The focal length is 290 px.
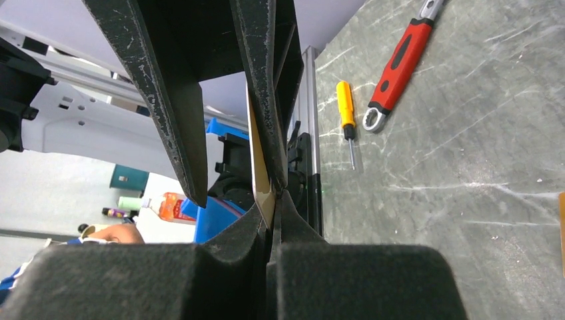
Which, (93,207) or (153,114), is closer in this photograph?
(153,114)

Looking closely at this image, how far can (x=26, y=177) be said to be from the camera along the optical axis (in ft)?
7.52

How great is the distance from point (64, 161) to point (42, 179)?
20.3cm

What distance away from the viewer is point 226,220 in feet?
1.88

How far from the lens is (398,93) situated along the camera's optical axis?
1.074 feet

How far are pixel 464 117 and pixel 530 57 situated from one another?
62mm

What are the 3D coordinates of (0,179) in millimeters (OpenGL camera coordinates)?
(-2231, -163, -2223)

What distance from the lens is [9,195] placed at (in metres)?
2.23

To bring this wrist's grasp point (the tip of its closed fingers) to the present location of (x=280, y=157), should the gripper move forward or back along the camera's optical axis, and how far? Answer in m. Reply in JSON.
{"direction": "back", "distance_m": 0.039}

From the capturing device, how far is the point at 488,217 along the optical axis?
21.9cm

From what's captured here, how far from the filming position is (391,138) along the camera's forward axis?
1.071 feet

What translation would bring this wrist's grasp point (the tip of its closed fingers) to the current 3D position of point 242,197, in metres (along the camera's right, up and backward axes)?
(-0.054, -0.033, -0.236)

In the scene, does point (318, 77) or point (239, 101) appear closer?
point (318, 77)

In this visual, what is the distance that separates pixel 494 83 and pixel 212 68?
0.758 ft

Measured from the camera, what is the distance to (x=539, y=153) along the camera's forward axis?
0.658 ft

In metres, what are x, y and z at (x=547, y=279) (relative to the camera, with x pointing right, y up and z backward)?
(0.164, -0.076, -0.181)

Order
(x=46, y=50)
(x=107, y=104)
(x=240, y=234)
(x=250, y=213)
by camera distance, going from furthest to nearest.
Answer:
1. (x=46, y=50)
2. (x=107, y=104)
3. (x=250, y=213)
4. (x=240, y=234)

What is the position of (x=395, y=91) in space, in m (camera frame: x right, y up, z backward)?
(0.122, 0.076, -0.326)

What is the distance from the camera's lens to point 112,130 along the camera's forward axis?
0.31 metres

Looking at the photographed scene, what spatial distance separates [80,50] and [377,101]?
613 millimetres

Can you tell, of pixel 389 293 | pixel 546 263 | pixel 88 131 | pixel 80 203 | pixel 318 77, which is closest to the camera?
pixel 389 293

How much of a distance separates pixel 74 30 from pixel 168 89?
615 mm

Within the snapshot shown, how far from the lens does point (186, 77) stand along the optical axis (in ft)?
0.43

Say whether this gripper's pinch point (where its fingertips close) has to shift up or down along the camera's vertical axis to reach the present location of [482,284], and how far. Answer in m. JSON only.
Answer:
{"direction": "down", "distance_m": 0.074}

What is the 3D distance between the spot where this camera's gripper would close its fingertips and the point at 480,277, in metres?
0.18

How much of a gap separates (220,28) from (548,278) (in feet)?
0.80

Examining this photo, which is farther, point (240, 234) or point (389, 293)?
point (240, 234)
